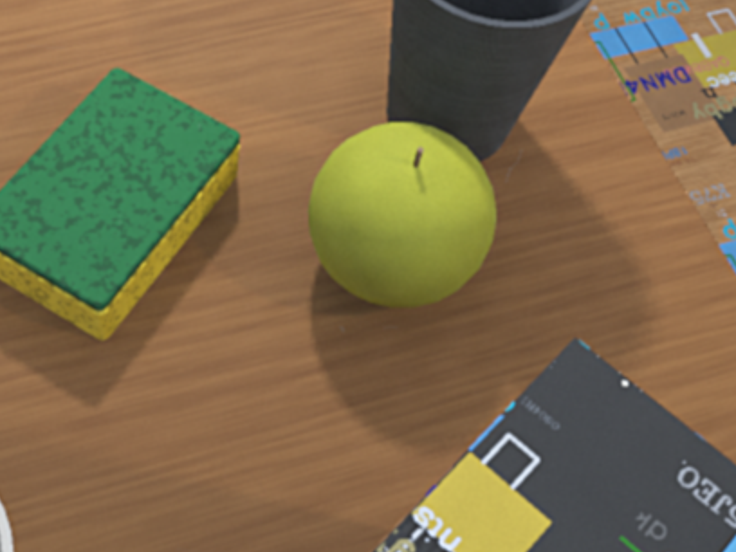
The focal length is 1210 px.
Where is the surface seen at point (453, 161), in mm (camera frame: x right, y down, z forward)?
(34, -46, 484)

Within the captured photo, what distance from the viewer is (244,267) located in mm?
526

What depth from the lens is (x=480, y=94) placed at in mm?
514

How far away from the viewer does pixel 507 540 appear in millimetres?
296

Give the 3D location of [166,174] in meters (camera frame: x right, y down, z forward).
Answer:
(-0.086, -0.043, 0.508)

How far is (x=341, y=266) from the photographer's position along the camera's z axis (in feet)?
1.60

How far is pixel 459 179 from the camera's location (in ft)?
1.58

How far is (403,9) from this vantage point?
0.50m

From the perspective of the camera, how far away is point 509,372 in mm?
518

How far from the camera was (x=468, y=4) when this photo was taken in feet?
1.85
